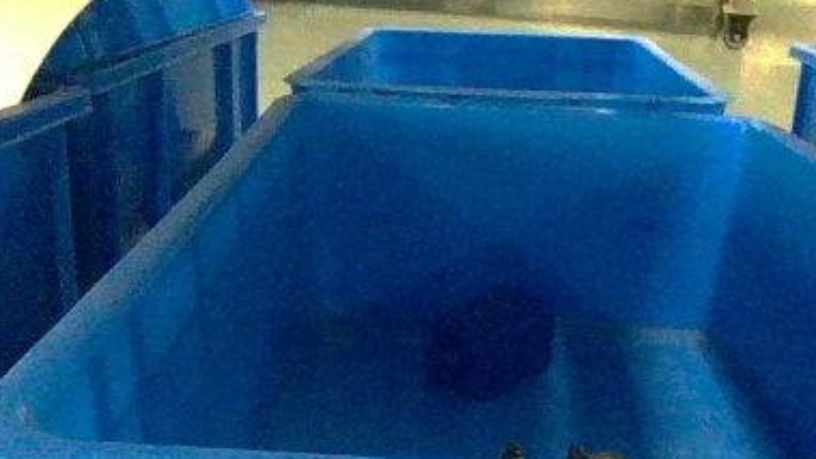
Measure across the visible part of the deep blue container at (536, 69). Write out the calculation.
Physical size ~ 31.3 cm
Opposite edges: (318, 60), (699, 76)
Size in pixels = sqrt((699 - 318)**2 + (76 - 60)**2) = 381 px
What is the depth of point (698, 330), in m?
0.61
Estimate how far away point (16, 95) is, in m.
0.48
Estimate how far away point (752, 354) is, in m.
0.54
